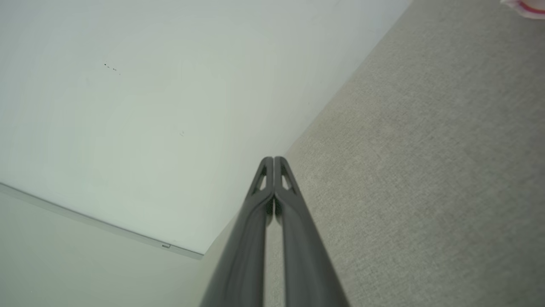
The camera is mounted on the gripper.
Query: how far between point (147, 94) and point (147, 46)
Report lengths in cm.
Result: 12.2 cm
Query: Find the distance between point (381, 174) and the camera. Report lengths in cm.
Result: 20.3 cm
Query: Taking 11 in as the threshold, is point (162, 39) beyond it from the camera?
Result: yes
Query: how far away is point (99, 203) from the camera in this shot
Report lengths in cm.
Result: 78.7 cm
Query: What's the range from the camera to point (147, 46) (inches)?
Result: 19.4 in
